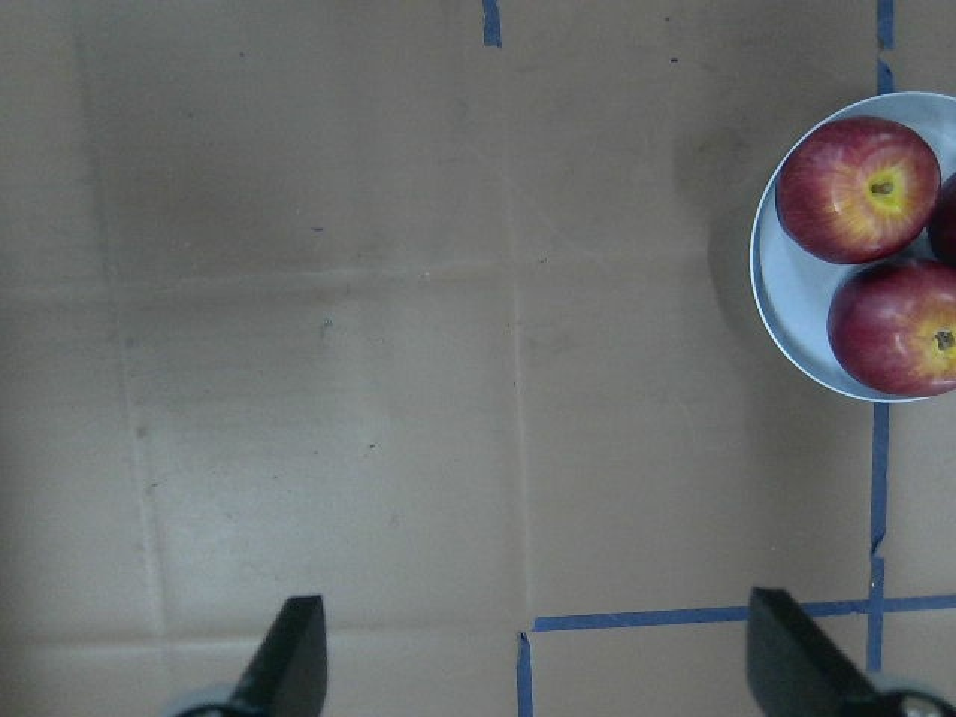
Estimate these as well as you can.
[INFO] range to the apple near (858, 185) from gripper tips (m): 0.303
